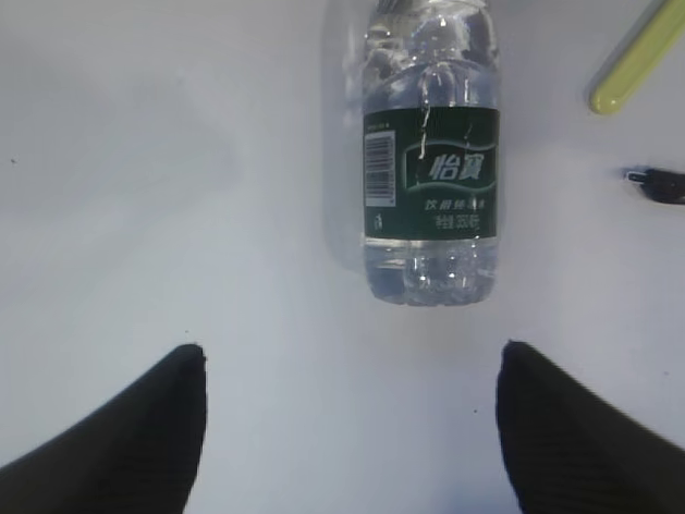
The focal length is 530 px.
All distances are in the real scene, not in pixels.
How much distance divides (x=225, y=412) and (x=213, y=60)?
0.179m

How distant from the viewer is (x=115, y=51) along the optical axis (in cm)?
25.6

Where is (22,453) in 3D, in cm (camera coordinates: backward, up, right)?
(-28.3, -10.2, -16.6)

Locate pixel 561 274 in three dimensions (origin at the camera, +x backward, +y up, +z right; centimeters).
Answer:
(-28.2, -0.9, 11.5)

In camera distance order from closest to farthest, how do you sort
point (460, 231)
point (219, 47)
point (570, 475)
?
point (570, 475)
point (460, 231)
point (219, 47)

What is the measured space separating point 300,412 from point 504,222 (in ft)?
0.479

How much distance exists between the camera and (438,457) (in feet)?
0.962

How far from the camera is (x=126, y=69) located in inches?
10.15

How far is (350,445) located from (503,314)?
0.353 feet

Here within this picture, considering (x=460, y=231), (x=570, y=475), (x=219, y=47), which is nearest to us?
(x=570, y=475)

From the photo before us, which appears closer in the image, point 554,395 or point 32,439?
point 554,395

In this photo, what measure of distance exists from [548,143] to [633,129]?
0.044m

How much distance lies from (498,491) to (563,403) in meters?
0.236

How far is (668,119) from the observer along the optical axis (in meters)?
0.273

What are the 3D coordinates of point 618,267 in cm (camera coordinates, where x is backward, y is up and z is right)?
(-28.3, -0.5, 14.4)

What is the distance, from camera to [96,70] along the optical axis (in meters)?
0.257

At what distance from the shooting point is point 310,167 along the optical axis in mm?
269

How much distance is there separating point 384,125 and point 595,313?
157 millimetres

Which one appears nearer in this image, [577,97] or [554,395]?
[554,395]

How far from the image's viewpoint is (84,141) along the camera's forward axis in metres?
0.262

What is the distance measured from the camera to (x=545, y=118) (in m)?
0.271

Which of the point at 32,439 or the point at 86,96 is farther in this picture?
the point at 32,439

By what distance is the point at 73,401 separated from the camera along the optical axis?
28.0 centimetres
